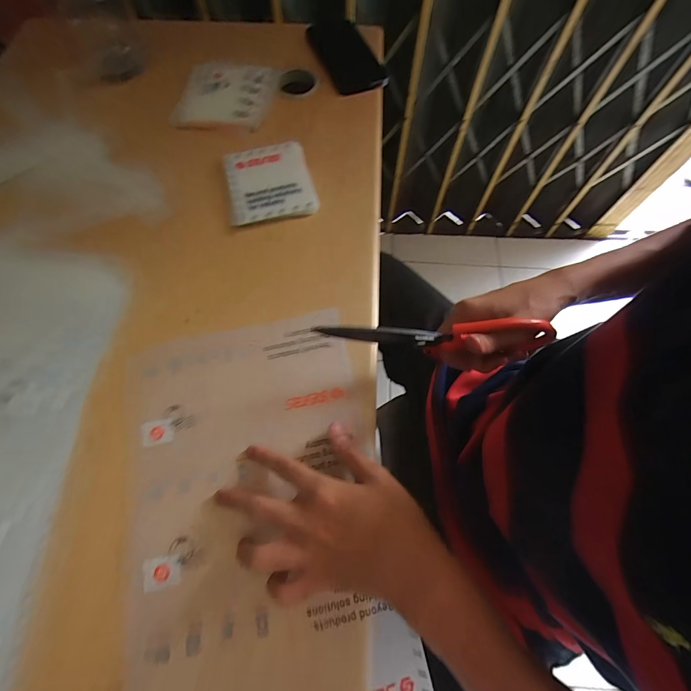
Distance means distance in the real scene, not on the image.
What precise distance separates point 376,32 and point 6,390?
0.692 meters

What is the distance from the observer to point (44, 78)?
45.8 cm

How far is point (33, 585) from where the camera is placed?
0.851 feet

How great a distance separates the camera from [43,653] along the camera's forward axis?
245mm

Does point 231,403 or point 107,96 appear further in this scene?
point 107,96

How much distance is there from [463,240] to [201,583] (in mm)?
1343

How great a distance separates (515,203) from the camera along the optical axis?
1239 mm

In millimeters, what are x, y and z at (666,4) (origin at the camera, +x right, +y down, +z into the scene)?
(651, -692, 684)

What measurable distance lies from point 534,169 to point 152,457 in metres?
1.280

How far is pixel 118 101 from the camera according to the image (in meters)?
0.447

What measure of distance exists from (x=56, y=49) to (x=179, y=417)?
54.3 centimetres

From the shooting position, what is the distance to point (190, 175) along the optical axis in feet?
1.352

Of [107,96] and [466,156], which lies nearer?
[107,96]

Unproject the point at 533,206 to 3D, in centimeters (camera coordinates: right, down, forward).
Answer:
(68.6, -50.6, 122.8)

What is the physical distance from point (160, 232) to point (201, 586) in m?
0.357

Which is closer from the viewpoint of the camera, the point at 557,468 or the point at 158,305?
the point at 557,468

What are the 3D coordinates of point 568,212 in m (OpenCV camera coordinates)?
(0.814, -0.484, 1.230)

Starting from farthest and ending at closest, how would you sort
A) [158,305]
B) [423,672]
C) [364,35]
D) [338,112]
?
[364,35], [338,112], [158,305], [423,672]

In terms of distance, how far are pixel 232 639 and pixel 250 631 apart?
1.4 cm

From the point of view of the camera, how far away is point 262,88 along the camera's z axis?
17.96 inches

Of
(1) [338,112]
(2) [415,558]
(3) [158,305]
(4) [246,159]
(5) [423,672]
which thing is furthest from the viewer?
(1) [338,112]

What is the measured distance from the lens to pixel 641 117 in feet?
2.949

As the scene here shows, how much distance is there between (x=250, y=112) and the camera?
446 millimetres
